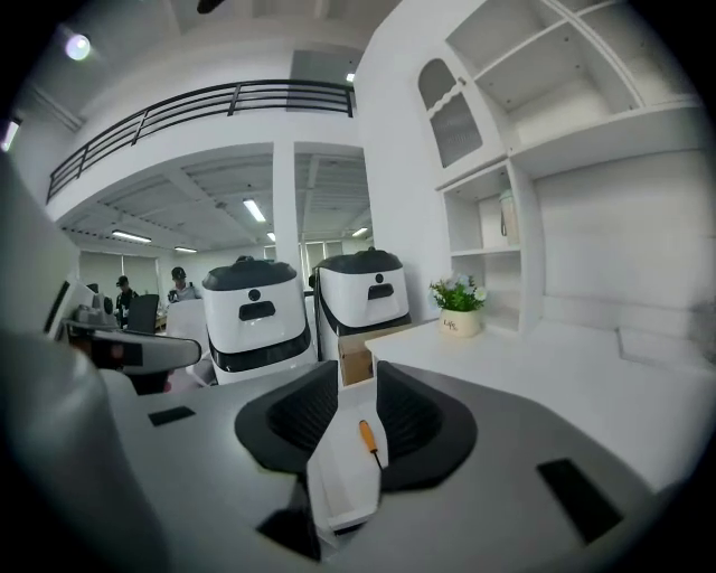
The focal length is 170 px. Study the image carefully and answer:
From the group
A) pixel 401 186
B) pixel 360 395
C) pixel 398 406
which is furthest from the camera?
pixel 401 186

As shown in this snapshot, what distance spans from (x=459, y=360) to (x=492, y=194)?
64.3cm

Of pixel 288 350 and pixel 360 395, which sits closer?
pixel 360 395

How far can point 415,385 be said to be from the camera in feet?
0.243

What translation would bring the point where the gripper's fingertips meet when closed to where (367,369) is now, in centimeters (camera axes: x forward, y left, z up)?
(52.0, -4.3, -28.9)

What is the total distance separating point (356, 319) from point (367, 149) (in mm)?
1758

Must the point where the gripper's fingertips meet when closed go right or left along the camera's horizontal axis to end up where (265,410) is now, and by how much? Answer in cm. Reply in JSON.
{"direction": "left", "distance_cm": 2.9}

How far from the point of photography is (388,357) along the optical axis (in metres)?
0.409

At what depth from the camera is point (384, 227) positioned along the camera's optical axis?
1.466m

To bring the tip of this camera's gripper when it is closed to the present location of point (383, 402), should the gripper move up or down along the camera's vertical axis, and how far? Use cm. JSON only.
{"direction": "down", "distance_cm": 2.1}

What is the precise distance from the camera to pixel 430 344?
0.441 metres

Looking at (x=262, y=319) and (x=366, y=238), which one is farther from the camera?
(x=366, y=238)

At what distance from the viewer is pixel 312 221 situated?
3797mm

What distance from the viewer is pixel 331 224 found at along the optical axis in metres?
3.970

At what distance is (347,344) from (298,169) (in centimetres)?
259.1

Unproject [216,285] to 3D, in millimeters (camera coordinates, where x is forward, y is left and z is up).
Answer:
(633, 641, -11)

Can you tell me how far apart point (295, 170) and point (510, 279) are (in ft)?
9.222

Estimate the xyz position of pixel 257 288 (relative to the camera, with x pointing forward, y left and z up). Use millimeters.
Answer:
(713, 463, -21)

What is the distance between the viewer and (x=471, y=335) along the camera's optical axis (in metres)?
0.432

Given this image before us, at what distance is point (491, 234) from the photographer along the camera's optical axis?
60.5 centimetres

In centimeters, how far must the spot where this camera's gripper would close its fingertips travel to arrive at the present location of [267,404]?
5.9

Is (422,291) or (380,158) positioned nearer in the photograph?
(422,291)

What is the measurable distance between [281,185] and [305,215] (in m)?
2.450

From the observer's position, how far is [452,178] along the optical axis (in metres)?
0.483

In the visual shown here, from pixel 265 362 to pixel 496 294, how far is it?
1107 millimetres

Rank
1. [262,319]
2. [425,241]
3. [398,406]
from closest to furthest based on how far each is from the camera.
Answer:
[398,406], [262,319], [425,241]

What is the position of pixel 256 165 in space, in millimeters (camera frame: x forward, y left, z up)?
(1890, 1437, 1676)
